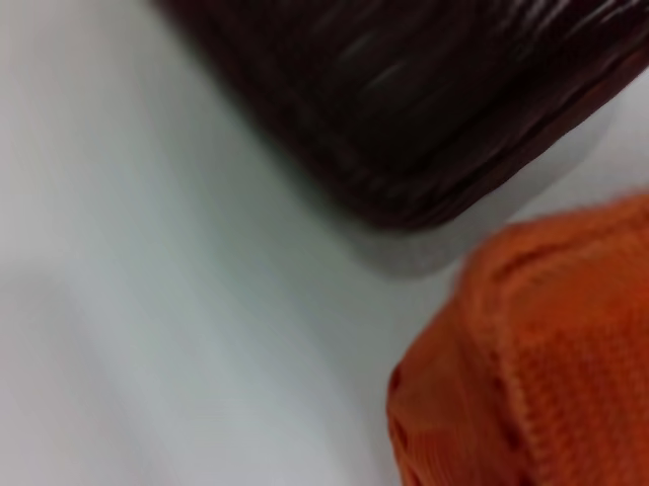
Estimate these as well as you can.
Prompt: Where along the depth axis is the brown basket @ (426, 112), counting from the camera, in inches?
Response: 13

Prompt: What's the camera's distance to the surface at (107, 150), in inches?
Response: 12

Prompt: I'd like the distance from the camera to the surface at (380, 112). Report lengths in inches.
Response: 13

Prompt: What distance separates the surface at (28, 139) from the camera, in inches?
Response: 11

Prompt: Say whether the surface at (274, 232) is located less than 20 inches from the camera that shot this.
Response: Yes

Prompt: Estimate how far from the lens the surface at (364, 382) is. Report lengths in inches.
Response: 11

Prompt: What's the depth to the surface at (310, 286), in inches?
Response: 12

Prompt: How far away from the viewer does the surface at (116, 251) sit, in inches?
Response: 11

